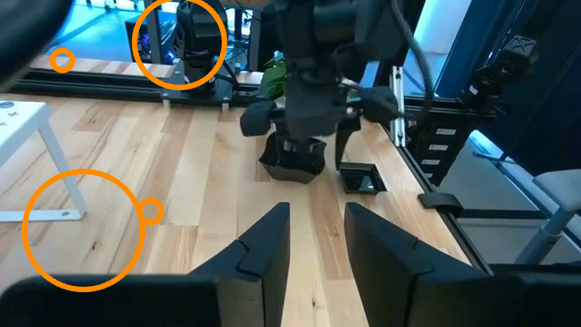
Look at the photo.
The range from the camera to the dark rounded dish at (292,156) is 0.398 meters.
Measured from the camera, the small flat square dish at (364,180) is 0.436 meters away.
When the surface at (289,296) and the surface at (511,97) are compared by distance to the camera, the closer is the surface at (289,296).
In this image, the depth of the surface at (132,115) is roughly 0.511 meters.
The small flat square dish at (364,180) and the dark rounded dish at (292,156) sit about 0.118 meters from each other.
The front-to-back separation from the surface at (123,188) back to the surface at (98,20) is 3.227 meters.
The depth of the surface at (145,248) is 0.309 meters.
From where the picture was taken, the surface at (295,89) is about 0.307 meters away.
